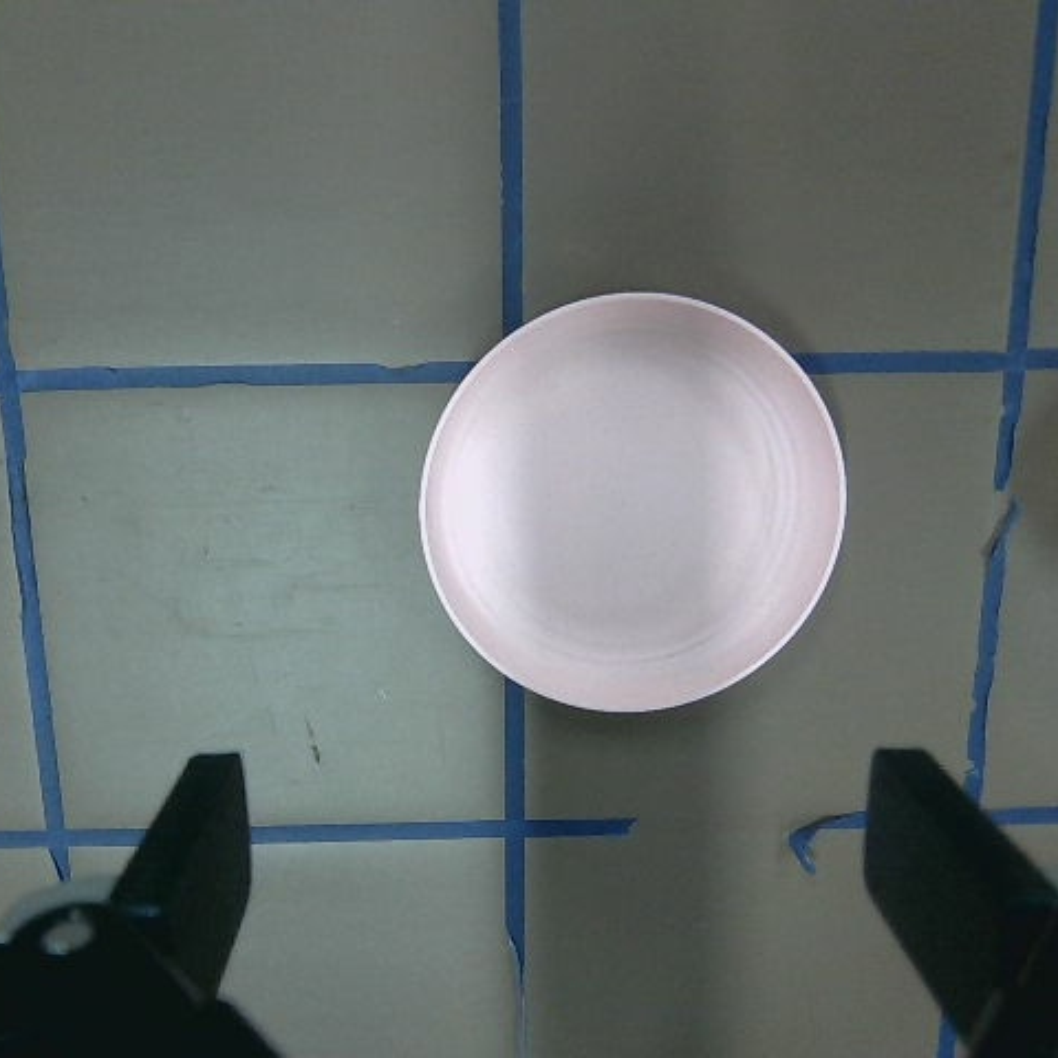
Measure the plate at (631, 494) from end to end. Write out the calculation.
Physical size ≈ 19.4 cm
Opposite edges: (481, 653), (783, 351)
Size in the image = √((783 - 481)² + (653 - 351)²) = 427 px
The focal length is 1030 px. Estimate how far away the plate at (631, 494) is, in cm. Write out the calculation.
Depth = focal length · physical size / size in the image = 1030 · 19.4 / 427 = 46.8 cm
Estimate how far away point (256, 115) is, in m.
0.457
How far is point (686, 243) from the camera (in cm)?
47.2
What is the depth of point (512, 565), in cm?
49.6
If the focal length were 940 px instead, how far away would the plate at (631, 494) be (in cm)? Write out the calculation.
Depth = focal length · physical size / size in the image = 940 · 19.4 / 427 = 42.7 cm
